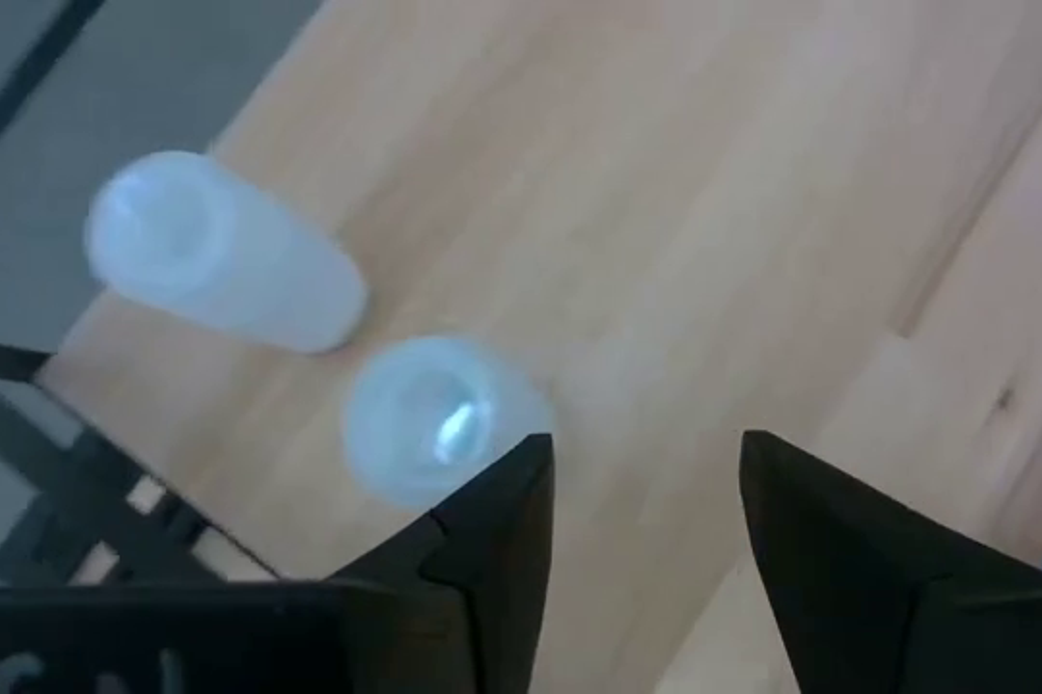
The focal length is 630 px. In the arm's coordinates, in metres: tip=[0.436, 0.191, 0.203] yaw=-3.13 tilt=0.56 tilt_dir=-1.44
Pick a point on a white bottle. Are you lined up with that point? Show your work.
White bottle: pixel (203, 251)
Going straight down, the gripper lands at: (644, 471)
Gap right in the image ≈ -0.085 m
Gap up in the image ≈ 0.040 m
Image right, in the arm's axes = (cos(yaw), sin(yaw)) = (cos(-3.13), sin(-3.13)) = (-1.000, -0.012)
Image up, in the arm's axes = (-sin(yaw), cos(yaw)) = (0.012, -1.000)
Move = gap right × image right + gap up × image up = -0.085 × (-1.000, -0.012) + 0.040 × (0.012, -1.000) = (0.085, -0.039) m
Target = tip + move = (0.436, 0.191) + (0.085, -0.039) = (0.521, 0.152) m
Length of the move = √(0.085² + (-0.039)²) = 0.094 m
Lined up (within 0.02 m)? 0.094 ≥ 0.02, so no
